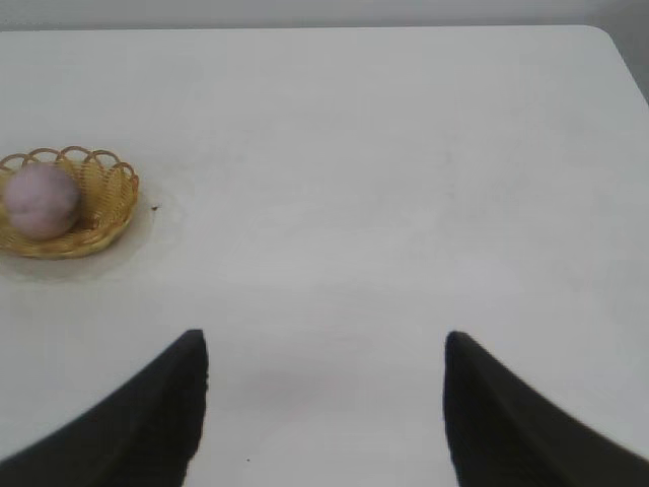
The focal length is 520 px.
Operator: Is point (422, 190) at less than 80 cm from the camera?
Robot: Yes.
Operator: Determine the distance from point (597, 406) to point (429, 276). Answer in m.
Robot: About 0.139 m.
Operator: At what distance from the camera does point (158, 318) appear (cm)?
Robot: About 39.0 cm.
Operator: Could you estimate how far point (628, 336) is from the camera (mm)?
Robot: About 367 mm.
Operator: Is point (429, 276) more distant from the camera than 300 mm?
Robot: Yes.
